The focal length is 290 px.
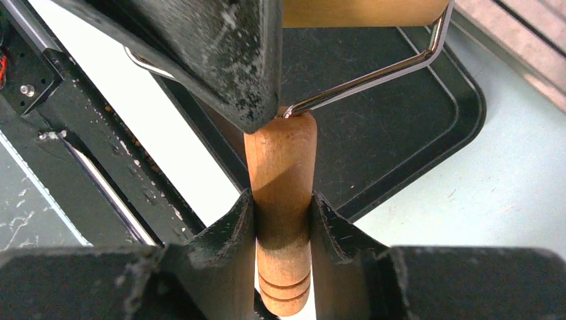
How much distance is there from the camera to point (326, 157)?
30.5 centimetres

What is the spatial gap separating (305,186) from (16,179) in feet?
1.392

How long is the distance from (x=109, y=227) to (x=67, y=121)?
0.138 m

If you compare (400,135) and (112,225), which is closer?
(400,135)

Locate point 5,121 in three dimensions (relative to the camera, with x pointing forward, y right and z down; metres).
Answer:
(0.353, -0.348, -0.048)

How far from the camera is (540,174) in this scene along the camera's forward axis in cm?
27.7

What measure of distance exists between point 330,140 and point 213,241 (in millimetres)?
235

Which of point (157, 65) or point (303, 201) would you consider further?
point (303, 201)

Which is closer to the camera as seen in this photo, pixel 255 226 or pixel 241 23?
pixel 241 23

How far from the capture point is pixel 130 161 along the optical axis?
338mm

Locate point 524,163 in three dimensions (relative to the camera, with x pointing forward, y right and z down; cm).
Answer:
(27.8, 23.4, 0.2)

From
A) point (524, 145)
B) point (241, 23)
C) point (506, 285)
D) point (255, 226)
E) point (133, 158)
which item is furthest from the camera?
point (133, 158)

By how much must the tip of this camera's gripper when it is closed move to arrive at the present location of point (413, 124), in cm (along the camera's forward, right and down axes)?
(14.0, 13.0, -5.4)

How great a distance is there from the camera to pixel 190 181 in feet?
1.086

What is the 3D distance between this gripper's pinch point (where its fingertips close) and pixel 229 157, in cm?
17.2

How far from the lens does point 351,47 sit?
0.292m

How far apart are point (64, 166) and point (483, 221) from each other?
477 mm

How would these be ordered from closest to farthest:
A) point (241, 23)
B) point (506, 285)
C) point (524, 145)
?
point (506, 285) < point (241, 23) < point (524, 145)

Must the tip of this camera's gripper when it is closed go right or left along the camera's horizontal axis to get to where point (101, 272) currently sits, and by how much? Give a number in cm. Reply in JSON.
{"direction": "left", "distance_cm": 2.1}

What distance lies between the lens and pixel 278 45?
70mm

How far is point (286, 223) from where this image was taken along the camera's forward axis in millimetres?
121

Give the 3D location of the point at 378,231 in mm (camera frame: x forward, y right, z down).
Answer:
(304, 99, 75)

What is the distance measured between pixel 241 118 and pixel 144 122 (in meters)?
0.296

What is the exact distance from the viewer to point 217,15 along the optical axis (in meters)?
0.064

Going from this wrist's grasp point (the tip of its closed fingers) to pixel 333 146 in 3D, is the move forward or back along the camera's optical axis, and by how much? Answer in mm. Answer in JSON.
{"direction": "forward", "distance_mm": 154}

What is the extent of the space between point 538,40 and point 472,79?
7.8cm

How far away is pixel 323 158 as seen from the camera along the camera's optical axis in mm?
306
